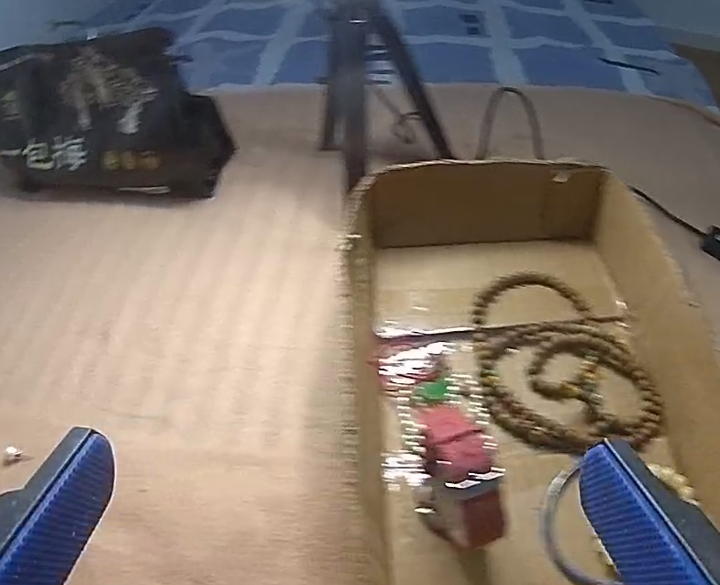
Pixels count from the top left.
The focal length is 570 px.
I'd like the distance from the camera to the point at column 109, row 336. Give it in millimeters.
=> The point at column 109, row 336 sits 349 mm from the camera.
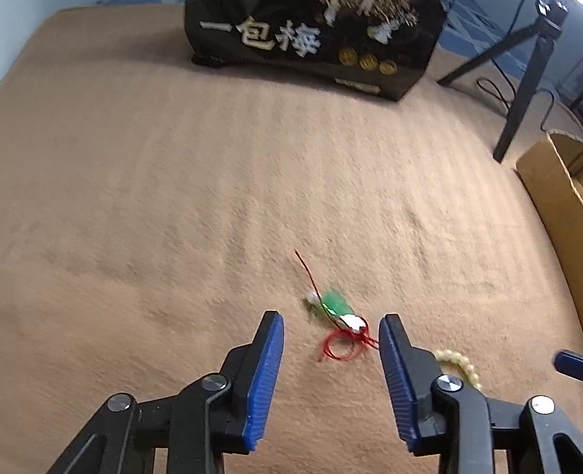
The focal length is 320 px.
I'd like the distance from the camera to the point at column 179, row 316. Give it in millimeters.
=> The point at column 179, row 316 sits 175 mm from the camera.
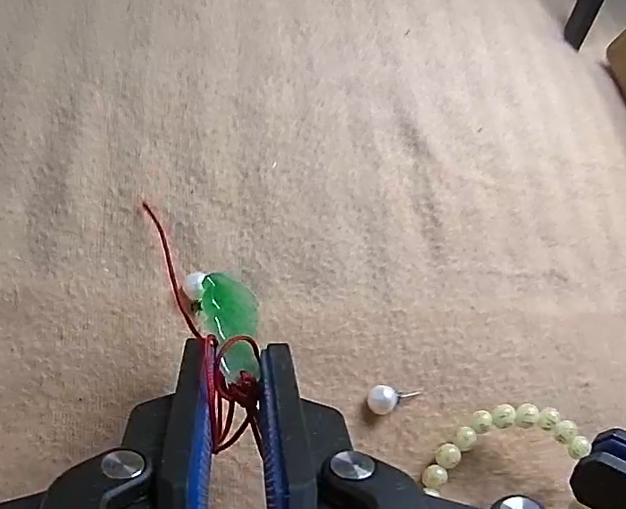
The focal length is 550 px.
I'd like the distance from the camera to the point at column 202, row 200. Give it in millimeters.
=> The point at column 202, row 200 sits 171 mm from the camera.
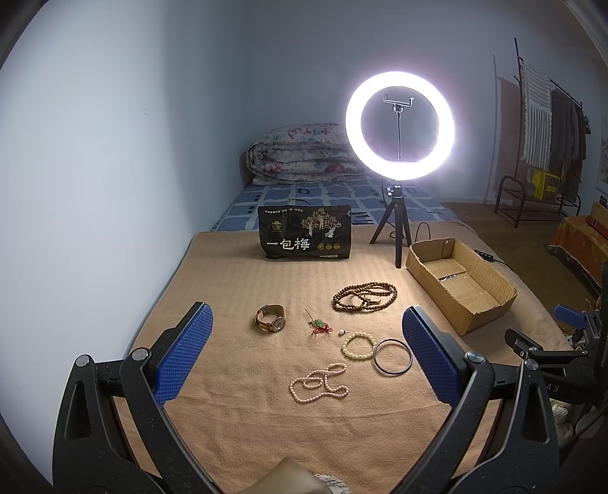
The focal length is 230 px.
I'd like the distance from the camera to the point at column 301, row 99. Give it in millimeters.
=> The point at column 301, row 99 sits 1511 mm from the camera.
